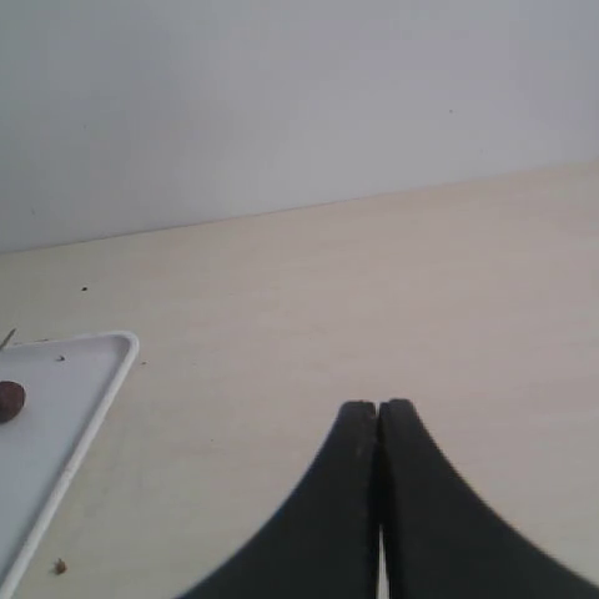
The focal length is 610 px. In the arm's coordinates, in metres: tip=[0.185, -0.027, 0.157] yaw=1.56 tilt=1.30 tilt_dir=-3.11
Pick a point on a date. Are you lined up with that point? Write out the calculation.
Date: pixel (4, 399)
Spot straight below the gripper: below the picture
Error right in the picture ≈ -0.272 m
Error up in the picture ≈ 0.218 m
Picture right, in the arm's axes = (cos(yaw), sin(yaw)) = (cos(1.56), sin(1.56)) = (0.011, 1.000)
Picture up, in the arm's axes = (-sin(yaw), cos(yaw)) = (-1.000, 0.011)
Move = error right × picture right + error up × picture up = -0.272 × (0.011, 1.000) + 0.218 × (-1.000, 0.011) = (-0.221, -0.270) m
Target = tip + move = (0.185, -0.027) + (-0.221, -0.270) = (-0.036, -0.297) m
Distance to move = √((-0.221)² + (-0.270)²) = 0.349 m
Lined up (within 0.02 m)? 0.349 ≥ 0.02, so no
